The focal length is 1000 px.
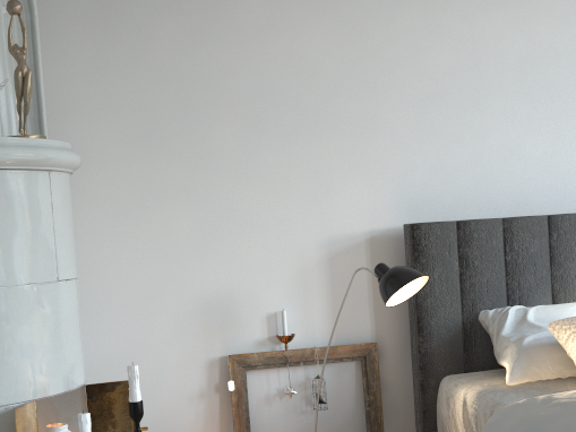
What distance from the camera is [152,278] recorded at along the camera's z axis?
3500 mm

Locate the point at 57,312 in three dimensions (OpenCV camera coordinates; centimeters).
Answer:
(-65, 27, 288)

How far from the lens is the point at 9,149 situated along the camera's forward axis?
9.01 ft

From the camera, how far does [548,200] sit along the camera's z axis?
3656 mm

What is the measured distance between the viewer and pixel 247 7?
11.7 feet

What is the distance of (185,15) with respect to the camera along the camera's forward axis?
353cm

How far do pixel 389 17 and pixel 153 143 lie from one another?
943mm

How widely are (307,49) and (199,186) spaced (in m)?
0.61

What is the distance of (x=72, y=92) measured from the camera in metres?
3.48

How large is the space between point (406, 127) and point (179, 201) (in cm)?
85

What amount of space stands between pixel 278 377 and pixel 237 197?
0.65 meters

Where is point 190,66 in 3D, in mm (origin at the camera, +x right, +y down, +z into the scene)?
(-329, -510, 3528)

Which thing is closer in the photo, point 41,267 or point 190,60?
point 41,267

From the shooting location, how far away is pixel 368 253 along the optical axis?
3.58 metres

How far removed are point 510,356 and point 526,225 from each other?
58cm

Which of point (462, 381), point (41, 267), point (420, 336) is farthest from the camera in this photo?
point (420, 336)

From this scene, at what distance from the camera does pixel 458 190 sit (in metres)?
3.62

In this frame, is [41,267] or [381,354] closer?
[41,267]

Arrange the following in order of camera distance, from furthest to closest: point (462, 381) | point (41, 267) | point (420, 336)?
point (420, 336), point (462, 381), point (41, 267)

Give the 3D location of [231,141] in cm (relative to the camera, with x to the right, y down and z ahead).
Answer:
(-19, -25, 354)

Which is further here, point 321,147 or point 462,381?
point 321,147

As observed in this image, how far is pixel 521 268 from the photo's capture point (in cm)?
347

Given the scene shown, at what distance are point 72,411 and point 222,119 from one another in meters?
1.12
